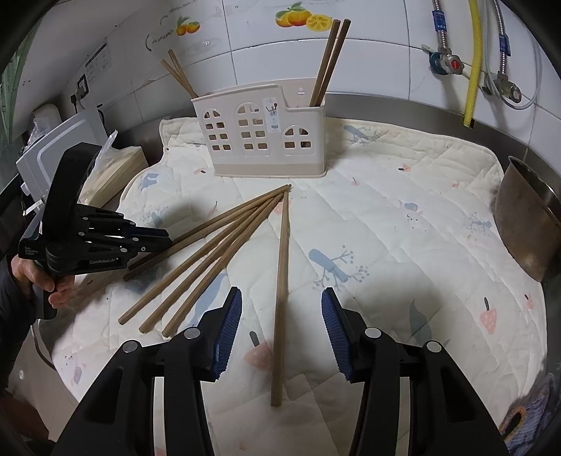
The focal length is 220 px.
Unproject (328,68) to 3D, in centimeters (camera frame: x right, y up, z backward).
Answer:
(5.3, 18.5, -17.7)

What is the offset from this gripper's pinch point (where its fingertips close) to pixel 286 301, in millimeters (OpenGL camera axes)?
(4, -16, -47)

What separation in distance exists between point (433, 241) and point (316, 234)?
13.6 centimetres

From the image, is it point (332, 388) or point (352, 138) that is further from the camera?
point (352, 138)

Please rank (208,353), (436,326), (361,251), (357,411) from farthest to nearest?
(361,251) → (436,326) → (357,411) → (208,353)

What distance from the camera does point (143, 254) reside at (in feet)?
0.78

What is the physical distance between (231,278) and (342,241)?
11.6cm

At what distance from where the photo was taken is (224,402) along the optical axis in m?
0.12

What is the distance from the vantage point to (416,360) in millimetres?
63

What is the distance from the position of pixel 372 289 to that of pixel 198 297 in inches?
6.17

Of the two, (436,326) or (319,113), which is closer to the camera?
(436,326)

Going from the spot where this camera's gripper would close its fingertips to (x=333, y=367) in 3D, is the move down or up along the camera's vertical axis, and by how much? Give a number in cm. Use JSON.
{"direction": "down", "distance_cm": 5.5}

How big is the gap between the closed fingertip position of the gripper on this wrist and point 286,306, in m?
0.05

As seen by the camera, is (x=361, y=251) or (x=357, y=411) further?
(x=361, y=251)

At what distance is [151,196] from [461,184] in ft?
1.82

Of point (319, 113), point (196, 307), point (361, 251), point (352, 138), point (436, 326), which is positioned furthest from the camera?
point (352, 138)

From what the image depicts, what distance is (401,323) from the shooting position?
0.471ft

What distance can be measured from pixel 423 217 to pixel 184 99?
0.53 metres

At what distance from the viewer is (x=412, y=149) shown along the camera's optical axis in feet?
0.99

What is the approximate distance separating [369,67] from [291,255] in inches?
13.60

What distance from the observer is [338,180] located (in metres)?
0.30

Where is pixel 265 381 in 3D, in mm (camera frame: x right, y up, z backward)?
(-10, -101, -129)

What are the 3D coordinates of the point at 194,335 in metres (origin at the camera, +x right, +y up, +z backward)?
(-0.034, -0.039, -0.076)

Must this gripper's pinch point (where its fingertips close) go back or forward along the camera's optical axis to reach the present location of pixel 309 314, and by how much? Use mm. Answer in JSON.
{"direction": "forward", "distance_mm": 35}

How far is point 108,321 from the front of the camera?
170 mm

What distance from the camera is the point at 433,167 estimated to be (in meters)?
0.29

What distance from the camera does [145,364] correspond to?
62 mm
